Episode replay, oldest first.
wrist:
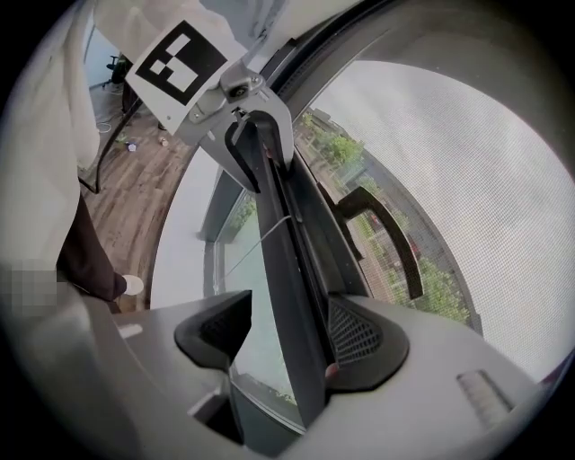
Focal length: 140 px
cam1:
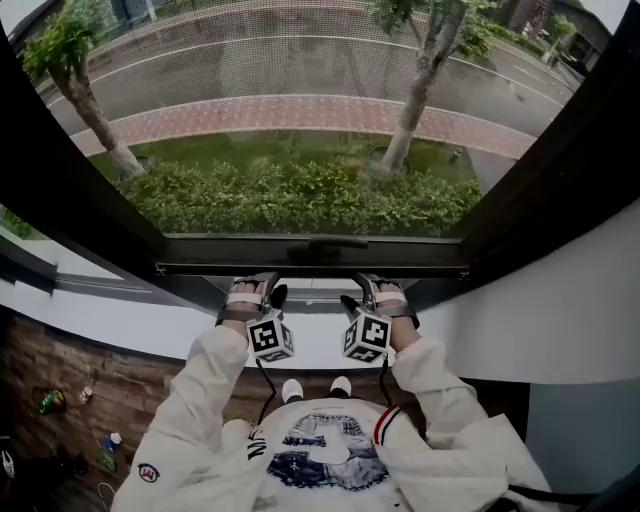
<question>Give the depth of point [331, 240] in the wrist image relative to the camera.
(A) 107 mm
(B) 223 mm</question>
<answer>A</answer>
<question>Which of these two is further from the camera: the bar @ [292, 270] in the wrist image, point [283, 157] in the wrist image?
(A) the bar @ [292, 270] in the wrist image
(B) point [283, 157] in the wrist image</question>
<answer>B</answer>
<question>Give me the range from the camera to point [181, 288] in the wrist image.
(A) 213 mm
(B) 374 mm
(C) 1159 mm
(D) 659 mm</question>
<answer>D</answer>
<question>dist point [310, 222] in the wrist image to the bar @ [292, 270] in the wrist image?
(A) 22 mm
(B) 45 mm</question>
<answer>B</answer>
